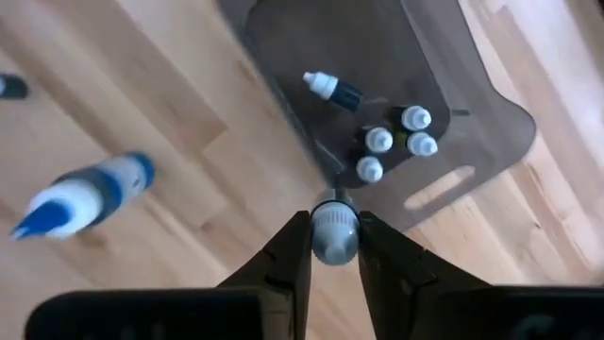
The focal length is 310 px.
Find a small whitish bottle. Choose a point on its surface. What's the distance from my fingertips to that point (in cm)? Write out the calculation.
Where the fingertips would meet: at (336, 223), depth ≈ 10.9 cm
Small whitish bottle: at (92, 190), depth ≈ 17.3 cm
Ahead = object depth - fingertip depth = 17.3 - 10.9 = 6.4 cm
Right of the fingertips ≈ -13.3 cm
Down from the fingertips ≈ -0.8 cm
Distance = √(ahead² + right² + down²) = √(6.4² + (-13.3)² + (-0.8)²) = 14.8 cm
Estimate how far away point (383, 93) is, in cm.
26.1
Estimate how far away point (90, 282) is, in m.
0.269
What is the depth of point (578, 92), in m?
0.278
